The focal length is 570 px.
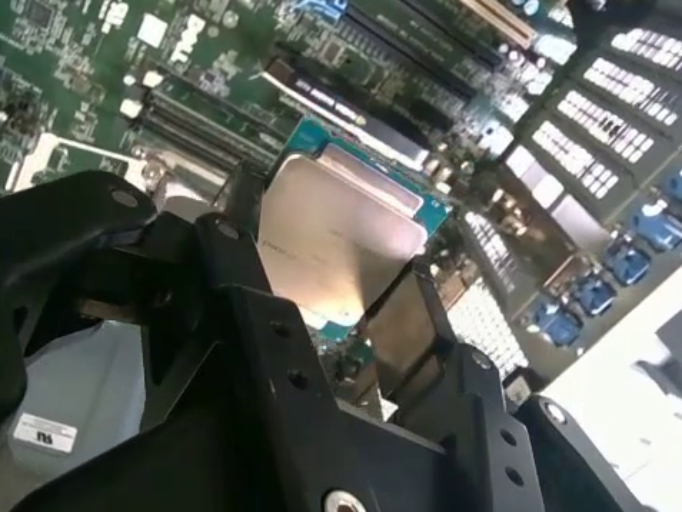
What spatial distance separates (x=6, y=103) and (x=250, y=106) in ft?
0.454

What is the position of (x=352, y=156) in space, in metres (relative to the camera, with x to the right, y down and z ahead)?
(0.003, -0.023, 0.134)

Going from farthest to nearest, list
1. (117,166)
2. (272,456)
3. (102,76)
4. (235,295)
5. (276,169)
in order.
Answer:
(117,166), (102,76), (276,169), (235,295), (272,456)

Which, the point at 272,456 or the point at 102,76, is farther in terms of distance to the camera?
the point at 102,76

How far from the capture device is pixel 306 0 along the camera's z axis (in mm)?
283

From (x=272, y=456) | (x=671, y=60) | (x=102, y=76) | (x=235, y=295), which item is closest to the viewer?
(x=272, y=456)

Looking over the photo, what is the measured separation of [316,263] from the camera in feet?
0.470

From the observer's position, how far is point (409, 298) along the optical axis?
14.5 cm

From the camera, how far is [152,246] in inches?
4.05

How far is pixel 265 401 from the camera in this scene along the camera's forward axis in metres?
0.072

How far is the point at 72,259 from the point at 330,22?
0.254m

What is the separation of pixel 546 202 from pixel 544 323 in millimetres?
67

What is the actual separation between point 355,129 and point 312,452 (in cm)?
21.3

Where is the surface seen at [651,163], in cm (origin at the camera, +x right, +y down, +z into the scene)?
(13.5, -4.0, 25.2)

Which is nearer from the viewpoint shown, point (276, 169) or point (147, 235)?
point (147, 235)

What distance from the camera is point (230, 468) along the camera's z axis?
7.0 cm

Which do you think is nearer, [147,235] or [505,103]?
[147,235]

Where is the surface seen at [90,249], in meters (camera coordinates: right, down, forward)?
(-0.041, -0.001, 0.090)

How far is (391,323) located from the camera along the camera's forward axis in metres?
0.147

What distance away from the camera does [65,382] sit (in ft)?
1.069

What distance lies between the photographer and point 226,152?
334 millimetres

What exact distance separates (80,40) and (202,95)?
0.229ft

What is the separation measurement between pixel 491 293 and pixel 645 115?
0.123 m
